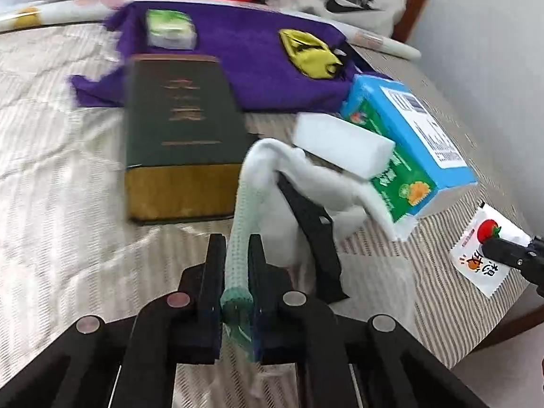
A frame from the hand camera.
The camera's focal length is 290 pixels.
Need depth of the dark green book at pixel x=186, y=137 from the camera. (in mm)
Somewhere near 163 mm.
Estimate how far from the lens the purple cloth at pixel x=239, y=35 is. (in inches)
About 15.7 in from the camera.
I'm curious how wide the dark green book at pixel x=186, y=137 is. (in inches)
Probably around 2.9 in.
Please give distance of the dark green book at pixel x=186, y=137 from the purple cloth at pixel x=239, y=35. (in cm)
29.7 cm
